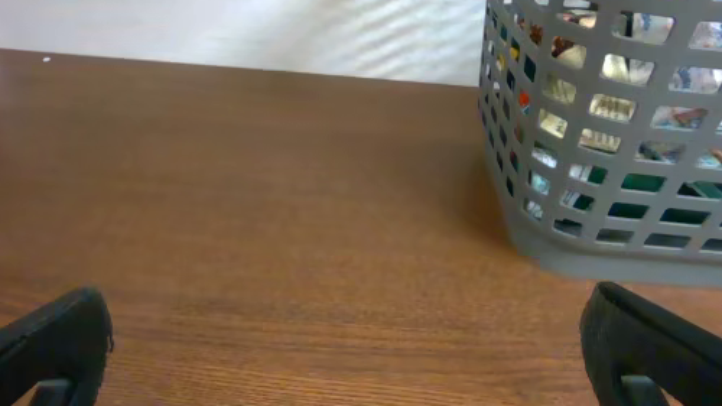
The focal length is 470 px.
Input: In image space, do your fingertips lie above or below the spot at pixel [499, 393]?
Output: Above
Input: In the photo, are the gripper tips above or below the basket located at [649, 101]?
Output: Below
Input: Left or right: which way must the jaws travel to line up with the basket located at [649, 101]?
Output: Right
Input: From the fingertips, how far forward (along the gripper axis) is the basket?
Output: 0.153 m
